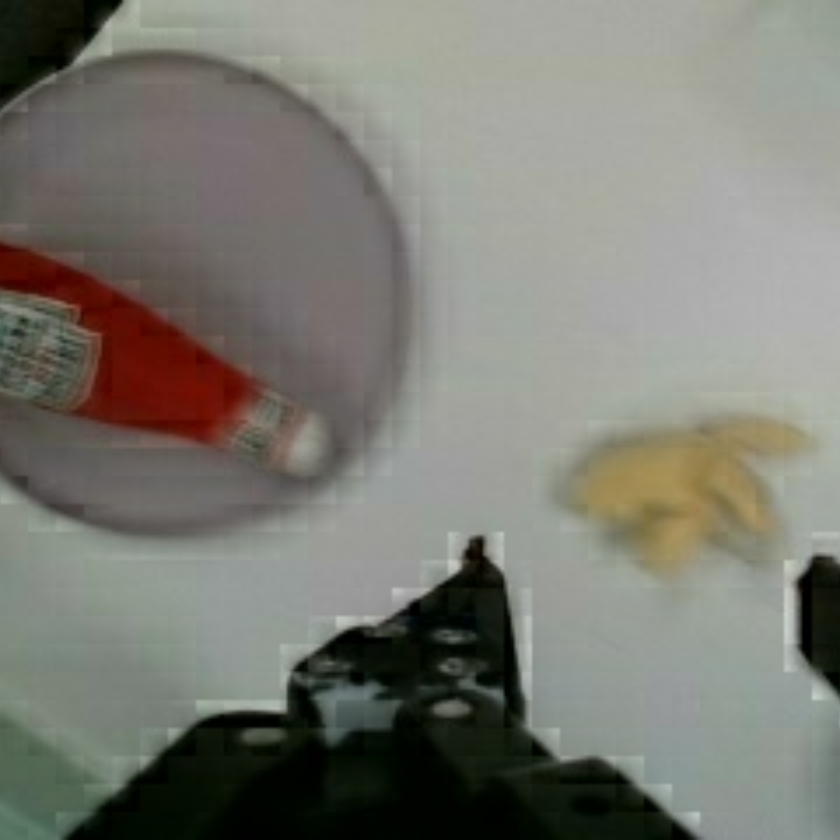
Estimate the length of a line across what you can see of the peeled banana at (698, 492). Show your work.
Actual size: about 5.7 cm
Edges: (677, 432), (714, 534)
Size in pixels = sqrt((714 - 677)^2 + (534 - 432)^2) = 109 px
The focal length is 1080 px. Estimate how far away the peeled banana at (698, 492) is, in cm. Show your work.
Distance from the camera = focal length * actual size / size in pixels = 1080 * 5.7 / 109 = 56.5 cm
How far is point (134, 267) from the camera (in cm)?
55.9
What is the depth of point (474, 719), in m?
0.109
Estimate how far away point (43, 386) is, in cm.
52.7
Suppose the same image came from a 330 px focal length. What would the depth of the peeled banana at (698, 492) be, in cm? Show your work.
Distance from the camera = focal length * actual size / size in pixels = 330 * 5.7 / 109 = 17.3 cm
